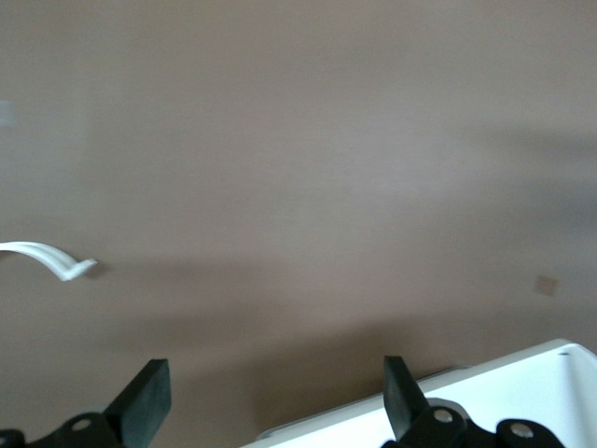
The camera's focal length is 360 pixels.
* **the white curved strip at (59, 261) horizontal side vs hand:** left
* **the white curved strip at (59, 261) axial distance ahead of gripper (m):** 0.239
